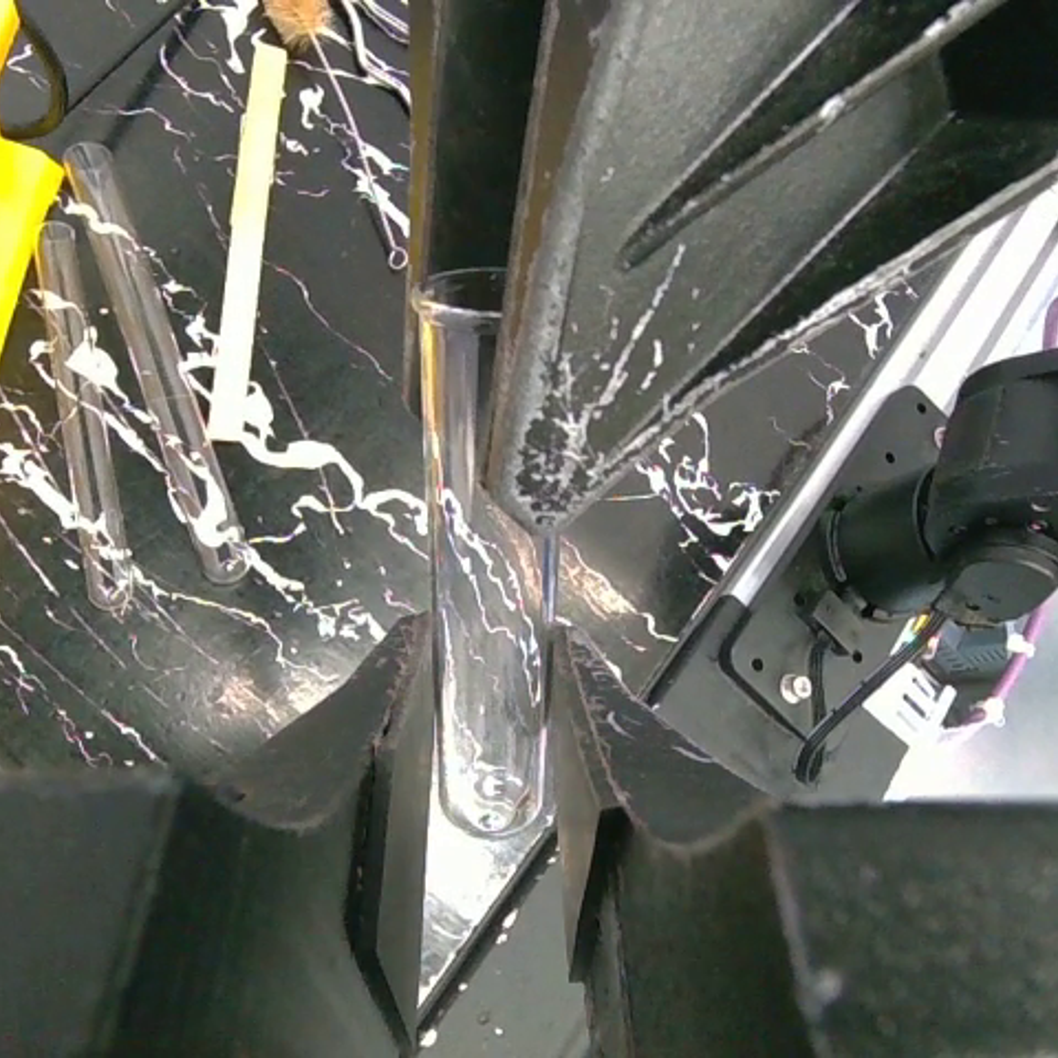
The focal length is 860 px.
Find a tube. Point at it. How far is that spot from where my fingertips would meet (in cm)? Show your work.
Where the fingertips would meet: at (498, 648), depth ≈ 14.9 cm
Tube: at (195, 479), depth ≈ 33.1 cm
Forward = object depth - fingertip depth = 33.1 - 14.9 = 18.2 cm
Right of the fingertips ≈ -12.0 cm
Down from the fingertips ≈ -4.2 cm
Straight-line distance = sqrt(forward^2 + right^2 + down^2) = sqrt(18.2^2 + (-12.0)^2 + (-4.2)^2) = 22.2 cm
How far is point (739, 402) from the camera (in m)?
0.428
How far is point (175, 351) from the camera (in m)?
0.339
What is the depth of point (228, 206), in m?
0.360
